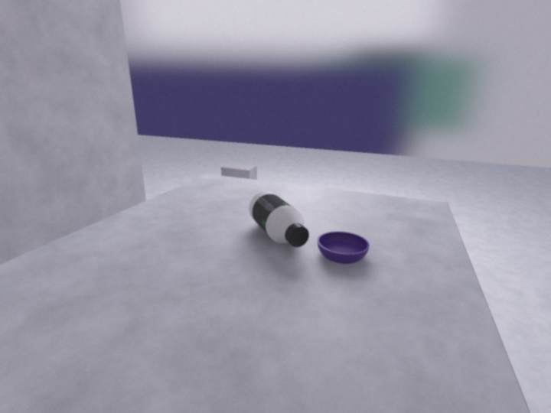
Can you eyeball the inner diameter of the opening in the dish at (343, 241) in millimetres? 64
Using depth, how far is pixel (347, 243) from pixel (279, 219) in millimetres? 105
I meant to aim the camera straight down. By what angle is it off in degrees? 70
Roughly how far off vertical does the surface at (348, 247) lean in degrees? 89
